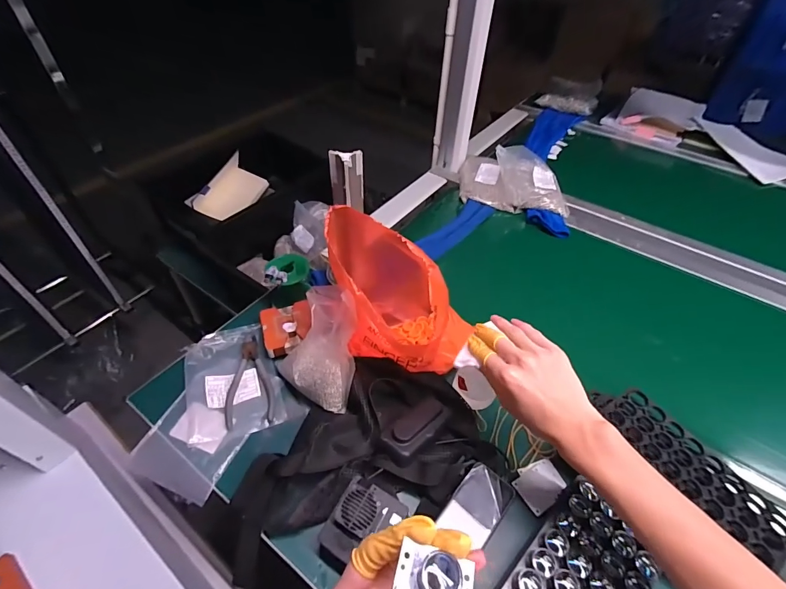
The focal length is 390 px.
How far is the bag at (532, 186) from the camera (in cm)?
90.2
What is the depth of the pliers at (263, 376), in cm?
56.7
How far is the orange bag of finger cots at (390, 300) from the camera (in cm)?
54.3
